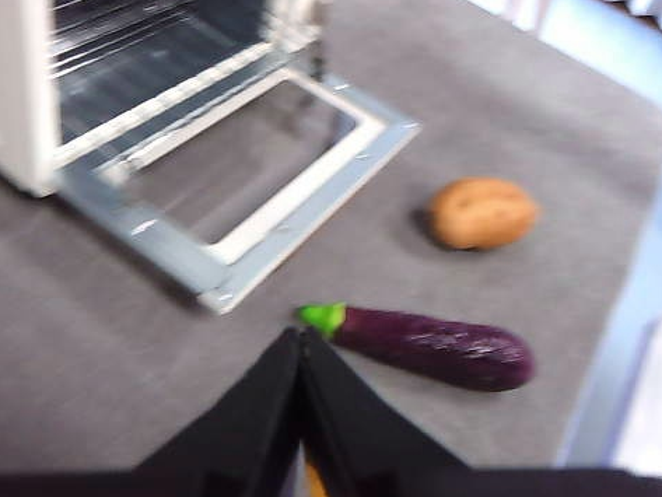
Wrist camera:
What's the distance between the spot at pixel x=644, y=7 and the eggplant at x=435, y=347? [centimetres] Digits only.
323.2

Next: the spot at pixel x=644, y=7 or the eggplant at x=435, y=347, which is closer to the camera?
eggplant at x=435, y=347

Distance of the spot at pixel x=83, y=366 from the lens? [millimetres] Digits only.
399

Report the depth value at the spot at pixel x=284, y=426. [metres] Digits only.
0.102

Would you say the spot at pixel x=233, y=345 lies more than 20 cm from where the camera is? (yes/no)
Yes.

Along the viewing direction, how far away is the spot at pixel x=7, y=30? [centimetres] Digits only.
34.4

